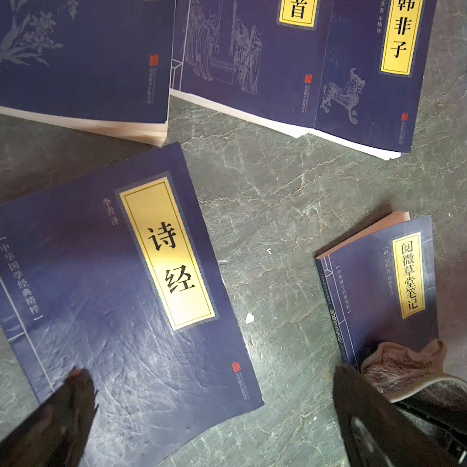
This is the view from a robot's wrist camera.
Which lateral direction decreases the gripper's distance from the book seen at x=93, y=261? Left.
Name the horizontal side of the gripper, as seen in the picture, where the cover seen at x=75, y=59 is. Left.
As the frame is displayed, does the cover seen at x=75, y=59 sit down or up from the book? Up.
